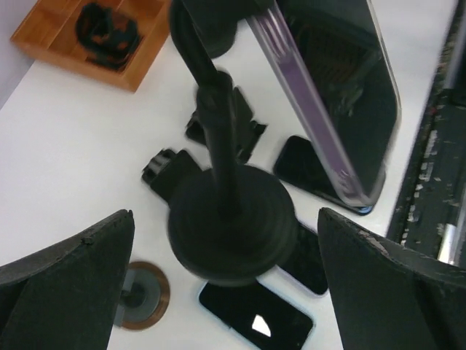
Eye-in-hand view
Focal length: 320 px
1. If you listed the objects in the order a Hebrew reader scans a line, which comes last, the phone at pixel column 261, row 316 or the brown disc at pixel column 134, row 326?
the brown disc
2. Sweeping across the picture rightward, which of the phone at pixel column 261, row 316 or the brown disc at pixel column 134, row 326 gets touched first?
the brown disc
